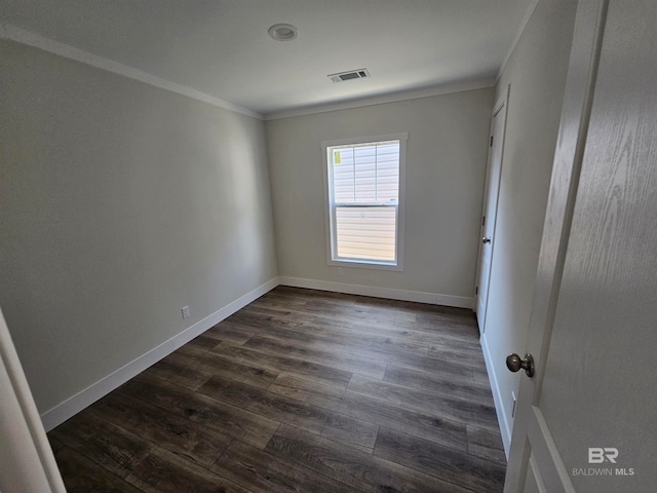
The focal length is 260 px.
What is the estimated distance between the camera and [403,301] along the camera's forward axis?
334cm

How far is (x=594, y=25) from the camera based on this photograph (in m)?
0.56

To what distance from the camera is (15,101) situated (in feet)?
4.90

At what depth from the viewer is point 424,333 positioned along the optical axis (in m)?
2.63

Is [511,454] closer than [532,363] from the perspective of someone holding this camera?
No

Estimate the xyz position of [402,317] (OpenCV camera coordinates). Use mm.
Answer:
(838, 804, 2938)

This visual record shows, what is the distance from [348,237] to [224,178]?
1718 mm

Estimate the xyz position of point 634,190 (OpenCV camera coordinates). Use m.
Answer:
(0.51, -0.09, 0.43)

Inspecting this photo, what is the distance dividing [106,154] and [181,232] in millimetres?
841

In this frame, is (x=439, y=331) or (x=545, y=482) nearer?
(x=545, y=482)

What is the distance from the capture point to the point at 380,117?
2996mm

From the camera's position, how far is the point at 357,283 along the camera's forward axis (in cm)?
360

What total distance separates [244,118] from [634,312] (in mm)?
3570

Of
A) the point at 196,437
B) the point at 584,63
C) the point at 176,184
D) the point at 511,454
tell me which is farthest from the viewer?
the point at 176,184

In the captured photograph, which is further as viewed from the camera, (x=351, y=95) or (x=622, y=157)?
(x=351, y=95)

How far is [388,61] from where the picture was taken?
209cm

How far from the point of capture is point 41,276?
1.63 metres

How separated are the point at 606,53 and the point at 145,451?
8.24 feet

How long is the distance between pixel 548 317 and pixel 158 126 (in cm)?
285

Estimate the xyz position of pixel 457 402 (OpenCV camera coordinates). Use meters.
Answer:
(0.89, 1.08, 1.81)

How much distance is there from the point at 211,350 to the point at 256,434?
111 cm

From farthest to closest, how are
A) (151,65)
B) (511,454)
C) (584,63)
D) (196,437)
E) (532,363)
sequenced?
(151,65) > (196,437) > (511,454) > (532,363) > (584,63)

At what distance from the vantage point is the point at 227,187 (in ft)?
9.88
